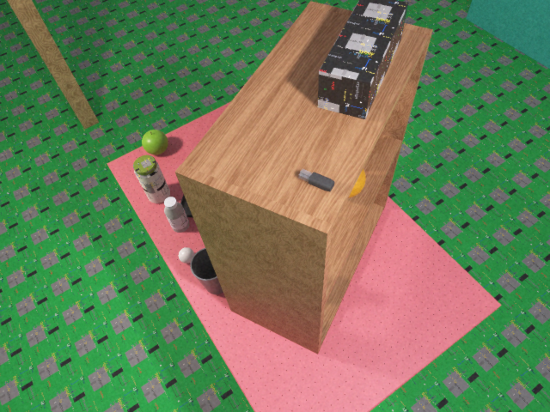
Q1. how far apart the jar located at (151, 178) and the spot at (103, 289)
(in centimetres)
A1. About 119.1 cm.

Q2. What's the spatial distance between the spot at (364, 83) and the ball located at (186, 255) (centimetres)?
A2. About 67.0 cm.

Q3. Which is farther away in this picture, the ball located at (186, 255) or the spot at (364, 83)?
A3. The ball located at (186, 255) sits farther back.

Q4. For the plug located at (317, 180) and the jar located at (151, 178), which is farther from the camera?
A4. The jar, I'd say.

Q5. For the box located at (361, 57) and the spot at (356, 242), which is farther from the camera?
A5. The spot at (356, 242) is further.

